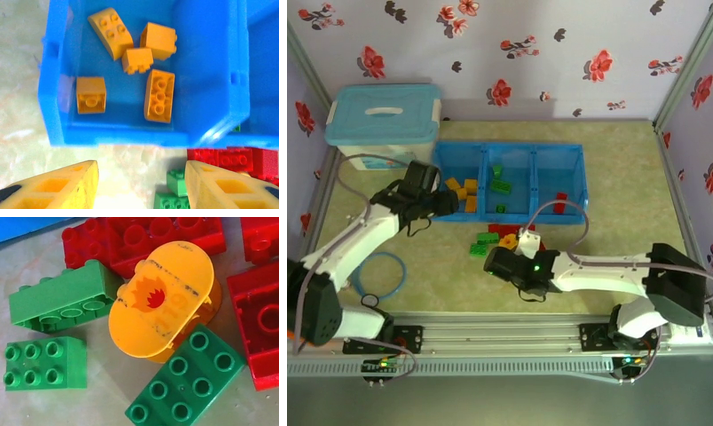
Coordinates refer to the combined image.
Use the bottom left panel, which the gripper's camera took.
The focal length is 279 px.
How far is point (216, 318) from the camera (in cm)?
16.0
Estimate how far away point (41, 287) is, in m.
0.160
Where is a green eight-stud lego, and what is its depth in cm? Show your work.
Location: (185, 387)
Endpoints: (162, 366), (207, 407)
Apparent size = sqrt((207 - 162)^2 + (407 - 366)^2) = 61 px
Physical size ≈ 3.1 cm
Depth = focal length * physical size / apparent size = 279 * 3.1 / 61 = 14.2 cm
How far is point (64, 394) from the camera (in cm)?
18.5
